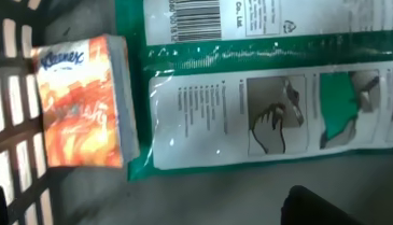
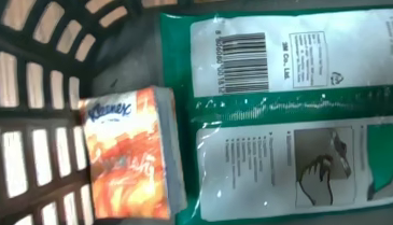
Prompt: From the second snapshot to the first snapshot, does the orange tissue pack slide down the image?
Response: No

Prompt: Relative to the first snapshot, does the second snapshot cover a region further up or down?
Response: Up

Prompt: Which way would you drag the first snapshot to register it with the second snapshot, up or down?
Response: Down

